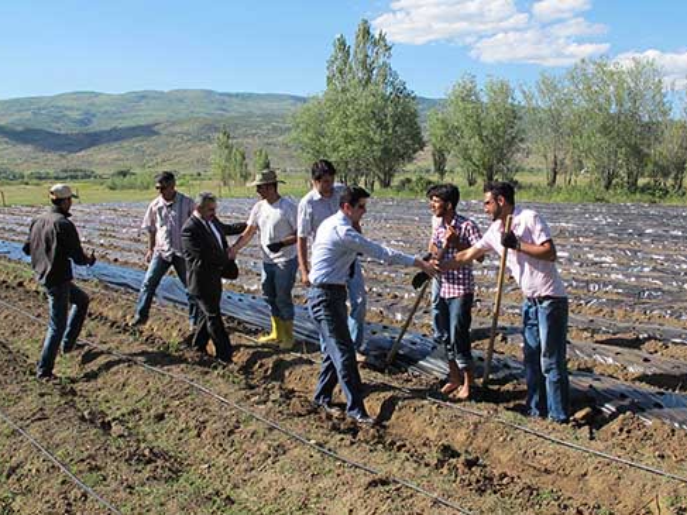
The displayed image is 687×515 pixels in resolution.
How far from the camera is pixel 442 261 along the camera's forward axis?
5844mm

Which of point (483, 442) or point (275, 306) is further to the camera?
point (275, 306)

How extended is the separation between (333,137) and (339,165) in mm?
1908

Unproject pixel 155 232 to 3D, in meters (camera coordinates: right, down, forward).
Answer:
(-2.21, -0.30, 8.67)

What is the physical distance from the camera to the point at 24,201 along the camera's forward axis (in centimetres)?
4353

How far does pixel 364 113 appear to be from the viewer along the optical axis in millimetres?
45674

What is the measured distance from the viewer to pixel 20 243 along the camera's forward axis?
2035 centimetres

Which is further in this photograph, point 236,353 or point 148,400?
point 236,353

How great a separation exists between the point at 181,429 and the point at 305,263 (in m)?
1.84

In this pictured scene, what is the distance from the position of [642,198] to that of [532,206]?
21.6ft

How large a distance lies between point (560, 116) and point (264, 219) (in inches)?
1662

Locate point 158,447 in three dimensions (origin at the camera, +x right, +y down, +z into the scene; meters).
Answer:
(-1.46, 1.51, 5.82)

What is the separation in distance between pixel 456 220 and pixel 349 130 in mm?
40714

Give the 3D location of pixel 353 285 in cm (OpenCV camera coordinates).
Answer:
(9, 26, 666)

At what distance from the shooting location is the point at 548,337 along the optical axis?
5.39 m

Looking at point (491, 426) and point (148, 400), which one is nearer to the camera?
point (491, 426)

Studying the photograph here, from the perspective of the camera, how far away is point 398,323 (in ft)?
32.0

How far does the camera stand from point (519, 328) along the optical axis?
8.77m

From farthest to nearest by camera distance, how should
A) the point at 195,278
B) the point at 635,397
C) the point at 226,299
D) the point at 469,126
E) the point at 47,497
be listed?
the point at 469,126 > the point at 226,299 > the point at 195,278 > the point at 635,397 > the point at 47,497

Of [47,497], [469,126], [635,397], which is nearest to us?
[47,497]

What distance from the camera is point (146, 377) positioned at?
284 inches

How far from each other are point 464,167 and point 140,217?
21881 millimetres

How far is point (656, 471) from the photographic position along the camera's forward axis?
4646 mm
